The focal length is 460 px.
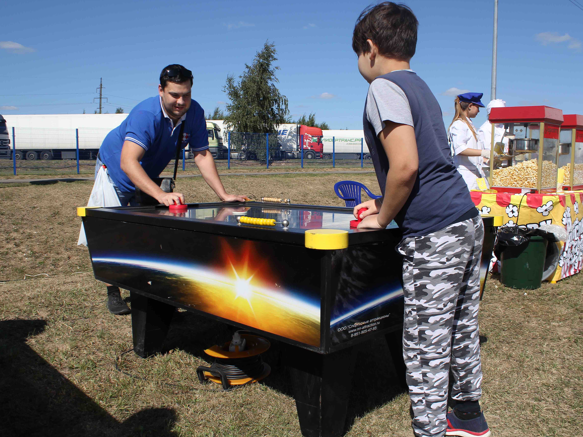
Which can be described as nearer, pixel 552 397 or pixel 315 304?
pixel 315 304

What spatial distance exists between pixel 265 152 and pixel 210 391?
17226mm

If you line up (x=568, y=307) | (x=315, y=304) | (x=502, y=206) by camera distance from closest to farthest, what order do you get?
(x=315, y=304) < (x=568, y=307) < (x=502, y=206)

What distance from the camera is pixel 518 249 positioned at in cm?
473

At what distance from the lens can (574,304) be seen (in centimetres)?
430

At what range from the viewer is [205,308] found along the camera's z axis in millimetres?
2253

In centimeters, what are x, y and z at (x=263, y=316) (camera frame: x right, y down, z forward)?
(-12, 43, 199)

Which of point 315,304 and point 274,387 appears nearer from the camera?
point 315,304

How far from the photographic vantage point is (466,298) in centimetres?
211

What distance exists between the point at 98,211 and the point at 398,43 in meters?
2.03

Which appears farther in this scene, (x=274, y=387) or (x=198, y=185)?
(x=198, y=185)

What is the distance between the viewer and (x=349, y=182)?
5.81 m

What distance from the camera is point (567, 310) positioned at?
4148 millimetres

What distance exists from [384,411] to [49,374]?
2.05 metres

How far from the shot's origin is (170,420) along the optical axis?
238 centimetres

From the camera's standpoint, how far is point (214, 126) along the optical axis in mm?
27625

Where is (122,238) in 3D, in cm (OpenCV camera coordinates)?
(-101, 12, 273)

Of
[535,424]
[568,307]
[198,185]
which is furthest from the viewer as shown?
[198,185]

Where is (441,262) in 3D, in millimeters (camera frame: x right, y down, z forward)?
(610, 178, 1849)

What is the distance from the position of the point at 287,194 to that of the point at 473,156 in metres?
7.60

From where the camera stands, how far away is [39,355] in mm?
3113

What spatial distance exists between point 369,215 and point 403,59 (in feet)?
2.21

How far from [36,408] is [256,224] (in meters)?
1.63
